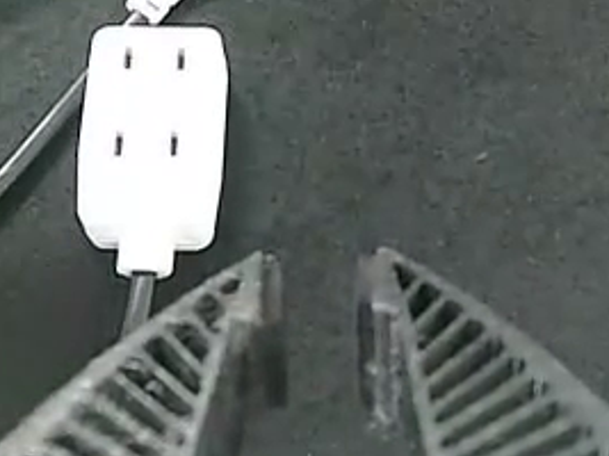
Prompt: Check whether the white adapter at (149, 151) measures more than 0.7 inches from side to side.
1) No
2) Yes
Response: 2) Yes

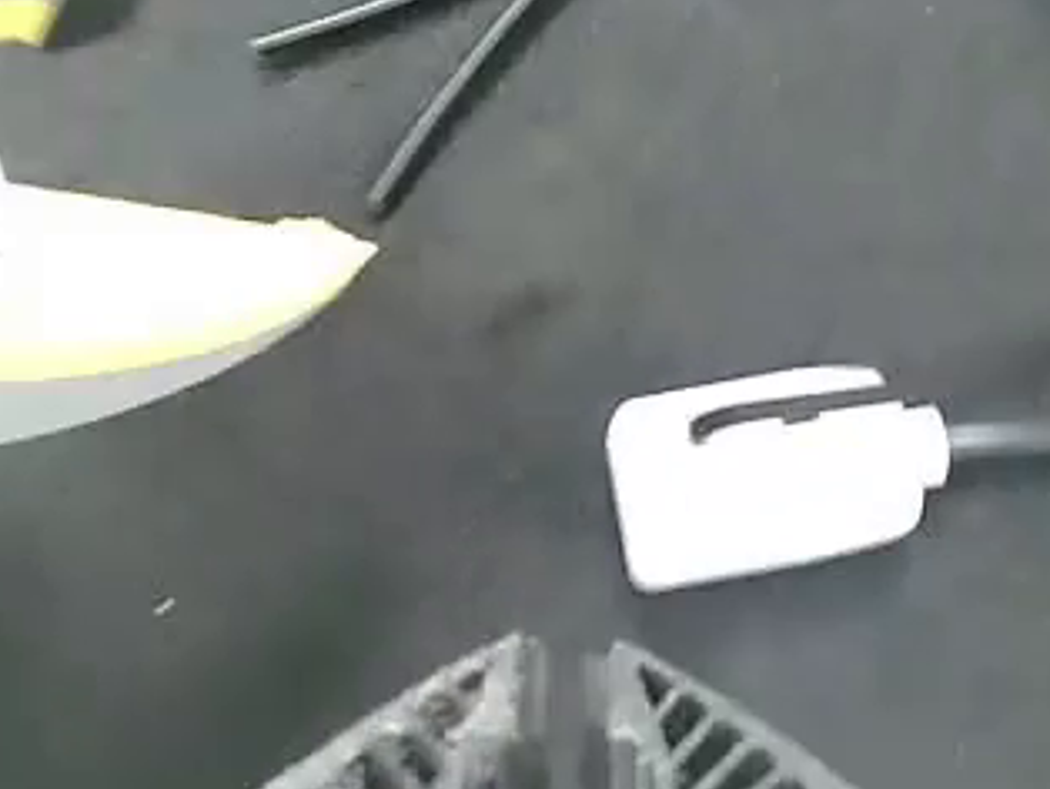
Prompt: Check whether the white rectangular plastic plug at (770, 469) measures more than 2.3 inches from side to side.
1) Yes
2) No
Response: 2) No

